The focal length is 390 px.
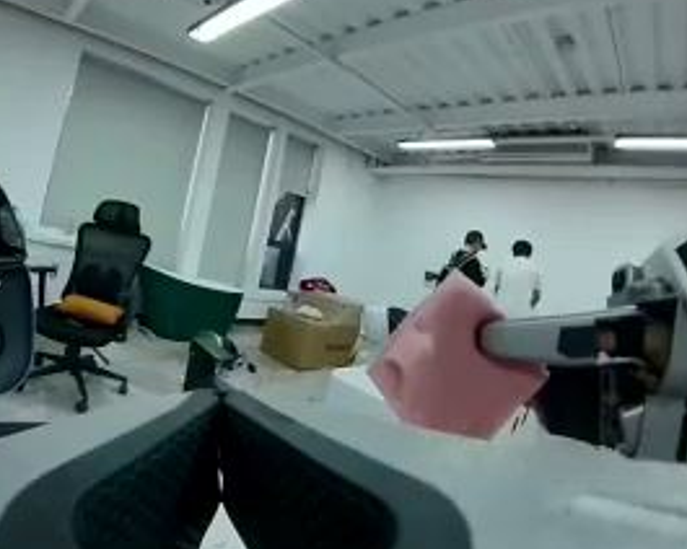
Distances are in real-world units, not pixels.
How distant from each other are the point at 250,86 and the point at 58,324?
3.167 meters

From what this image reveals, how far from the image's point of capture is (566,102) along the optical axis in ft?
11.585

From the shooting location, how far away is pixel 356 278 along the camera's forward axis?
5898 millimetres

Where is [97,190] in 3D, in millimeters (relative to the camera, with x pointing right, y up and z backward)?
(-2277, 747, -3100)

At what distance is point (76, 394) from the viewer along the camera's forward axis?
1899mm

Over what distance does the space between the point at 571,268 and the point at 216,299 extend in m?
3.942

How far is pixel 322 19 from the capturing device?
107.68 inches

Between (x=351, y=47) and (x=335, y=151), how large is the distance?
2504 mm

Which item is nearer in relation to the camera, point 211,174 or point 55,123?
point 55,123

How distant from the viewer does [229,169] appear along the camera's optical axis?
14.196ft

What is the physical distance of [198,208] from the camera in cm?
401.2

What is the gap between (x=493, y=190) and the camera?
5.128 meters

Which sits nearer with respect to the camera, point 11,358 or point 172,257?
point 11,358

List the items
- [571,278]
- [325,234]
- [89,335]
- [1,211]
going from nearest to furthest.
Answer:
[1,211], [89,335], [571,278], [325,234]

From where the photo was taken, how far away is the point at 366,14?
8.597 feet

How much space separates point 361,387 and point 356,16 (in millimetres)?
2609

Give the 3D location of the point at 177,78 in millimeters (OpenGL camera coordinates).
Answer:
(-1684, 2079, -3531)

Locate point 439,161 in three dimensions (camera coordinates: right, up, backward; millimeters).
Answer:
(1341, 1481, -5324)

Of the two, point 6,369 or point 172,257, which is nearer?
point 6,369

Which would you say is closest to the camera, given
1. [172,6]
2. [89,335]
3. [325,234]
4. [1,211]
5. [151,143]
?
[1,211]

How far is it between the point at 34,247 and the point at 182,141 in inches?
79.57

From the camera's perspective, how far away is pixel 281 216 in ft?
16.647

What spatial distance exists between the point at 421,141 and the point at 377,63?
4.943ft
